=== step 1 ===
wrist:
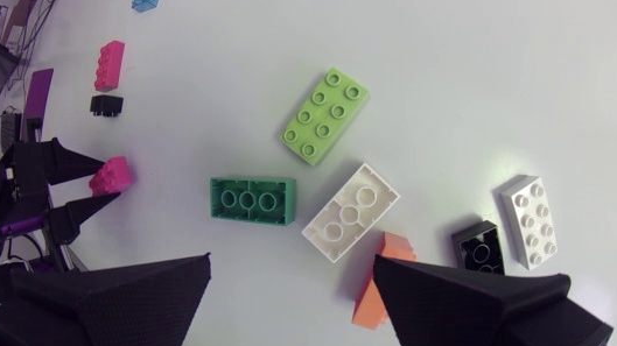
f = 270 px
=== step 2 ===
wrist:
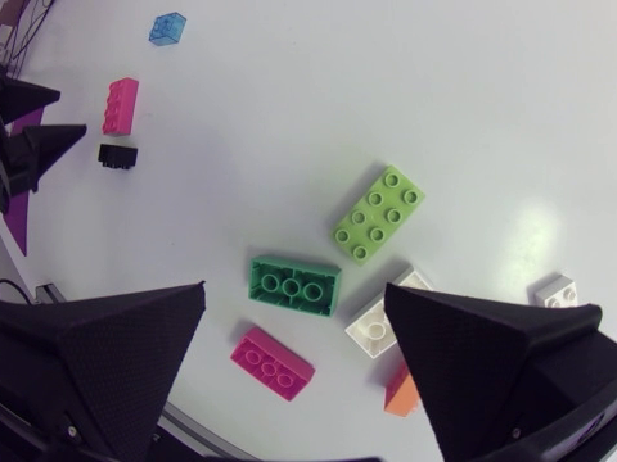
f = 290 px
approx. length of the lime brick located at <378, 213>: 2.4 inches.
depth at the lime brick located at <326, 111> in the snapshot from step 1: 6.6 inches.
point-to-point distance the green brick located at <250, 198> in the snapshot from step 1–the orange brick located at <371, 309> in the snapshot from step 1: 4.6 inches.
